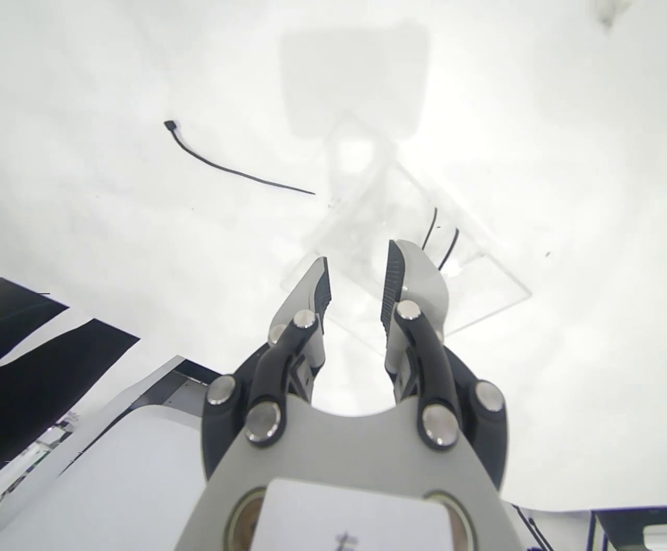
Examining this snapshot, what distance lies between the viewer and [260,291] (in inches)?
8.01

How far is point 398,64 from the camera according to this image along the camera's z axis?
0.105m

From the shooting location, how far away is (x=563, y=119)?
10.6 cm

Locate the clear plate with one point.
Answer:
[484, 293]

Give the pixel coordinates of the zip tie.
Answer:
(234,172)

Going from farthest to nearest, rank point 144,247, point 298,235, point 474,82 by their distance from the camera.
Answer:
point 144,247 → point 298,235 → point 474,82

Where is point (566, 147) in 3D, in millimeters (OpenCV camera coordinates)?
(102, -53, 111)

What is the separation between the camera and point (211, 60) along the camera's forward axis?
0.379ft

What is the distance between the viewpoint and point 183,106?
12.9 cm

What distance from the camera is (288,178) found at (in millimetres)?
142

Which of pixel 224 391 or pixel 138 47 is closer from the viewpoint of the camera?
pixel 224 391

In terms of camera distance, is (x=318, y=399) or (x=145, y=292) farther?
(x=318, y=399)

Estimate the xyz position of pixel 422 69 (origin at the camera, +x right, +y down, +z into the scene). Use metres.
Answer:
(0.031, -0.084, 0.104)

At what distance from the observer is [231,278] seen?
20.0 centimetres

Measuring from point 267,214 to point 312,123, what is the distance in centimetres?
6.7

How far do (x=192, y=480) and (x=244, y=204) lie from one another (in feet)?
1.219

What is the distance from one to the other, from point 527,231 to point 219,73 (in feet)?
0.617

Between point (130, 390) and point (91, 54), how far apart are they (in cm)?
47.7

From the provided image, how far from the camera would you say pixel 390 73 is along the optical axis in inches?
4.22
